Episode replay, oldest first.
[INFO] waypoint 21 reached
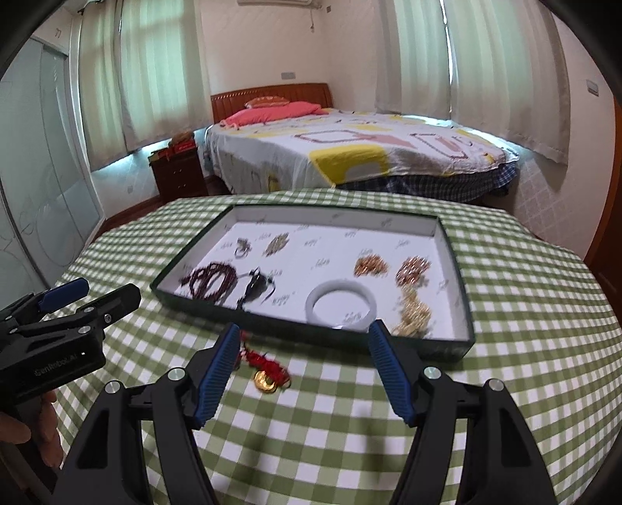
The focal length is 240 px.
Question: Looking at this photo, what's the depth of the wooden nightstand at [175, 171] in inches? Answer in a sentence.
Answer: The wooden nightstand at [175, 171] lies at roughly 70.0 inches from the camera.

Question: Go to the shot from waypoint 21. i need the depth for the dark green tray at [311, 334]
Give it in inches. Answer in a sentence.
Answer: From the lens, the dark green tray at [311, 334] is about 7.5 inches away.

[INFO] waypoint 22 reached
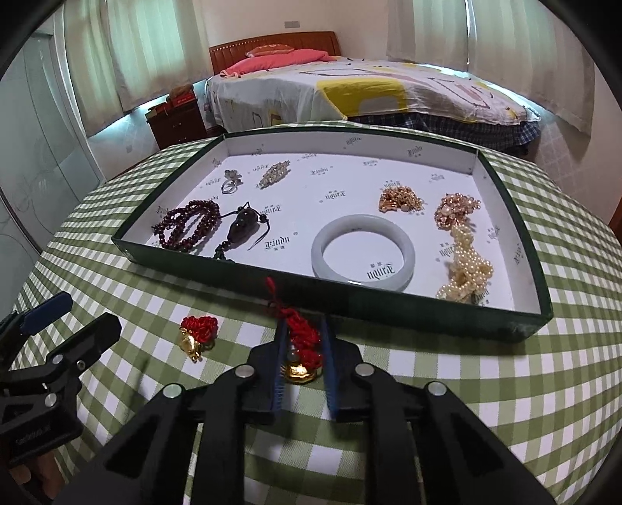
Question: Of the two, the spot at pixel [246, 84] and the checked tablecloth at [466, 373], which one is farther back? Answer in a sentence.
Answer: Of the spot at pixel [246, 84] and the checked tablecloth at [466, 373], the more distant from the viewpoint is the spot at pixel [246, 84].

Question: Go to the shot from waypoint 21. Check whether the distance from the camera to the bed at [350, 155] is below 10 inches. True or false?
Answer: false

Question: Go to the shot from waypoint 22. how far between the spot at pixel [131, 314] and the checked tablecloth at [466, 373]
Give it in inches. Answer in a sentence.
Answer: Taking depth into account, the spot at pixel [131, 314] and the checked tablecloth at [466, 373] are 9.3 inches apart.

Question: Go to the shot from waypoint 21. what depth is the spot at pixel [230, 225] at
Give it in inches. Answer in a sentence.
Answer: The depth at the spot at pixel [230, 225] is 15.1 inches.

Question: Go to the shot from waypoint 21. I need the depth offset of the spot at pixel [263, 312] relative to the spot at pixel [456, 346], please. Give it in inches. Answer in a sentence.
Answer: The distance from the camera to the spot at pixel [263, 312] minus the distance to the spot at pixel [456, 346] comes out to 3.5 inches.

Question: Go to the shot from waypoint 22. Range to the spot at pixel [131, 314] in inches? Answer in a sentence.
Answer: The spot at pixel [131, 314] lies at roughly 6.0 inches from the camera.

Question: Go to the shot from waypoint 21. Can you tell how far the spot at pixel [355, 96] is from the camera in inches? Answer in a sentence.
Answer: The depth of the spot at pixel [355, 96] is 79.2 inches.

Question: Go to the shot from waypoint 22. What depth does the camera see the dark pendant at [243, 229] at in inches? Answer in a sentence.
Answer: The estimated depth of the dark pendant at [243, 229] from the camera is 7.1 inches.

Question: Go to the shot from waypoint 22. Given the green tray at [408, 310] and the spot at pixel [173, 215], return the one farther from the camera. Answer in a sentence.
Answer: Looking at the green tray at [408, 310] and the spot at pixel [173, 215], the one further back is the spot at pixel [173, 215].

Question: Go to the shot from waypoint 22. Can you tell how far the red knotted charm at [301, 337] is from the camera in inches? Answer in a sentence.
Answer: From the lens, the red knotted charm at [301, 337] is about 4.7 inches away.

